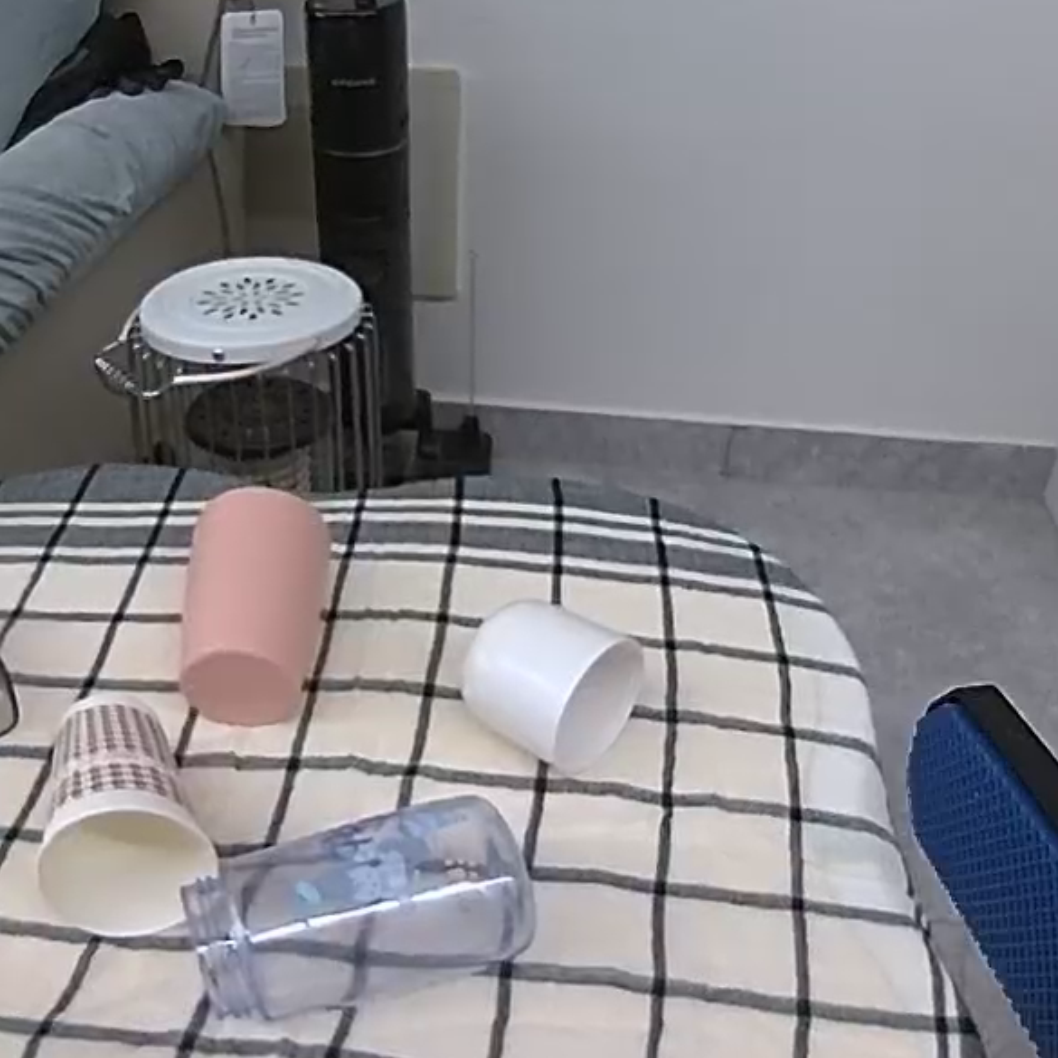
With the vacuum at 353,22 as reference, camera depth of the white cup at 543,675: closer.
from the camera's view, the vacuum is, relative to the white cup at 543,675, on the left.
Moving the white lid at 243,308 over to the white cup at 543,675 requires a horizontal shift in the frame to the right.
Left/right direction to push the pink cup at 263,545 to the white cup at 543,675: right.
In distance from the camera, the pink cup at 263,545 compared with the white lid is closer.
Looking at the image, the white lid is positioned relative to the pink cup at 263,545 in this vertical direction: up.
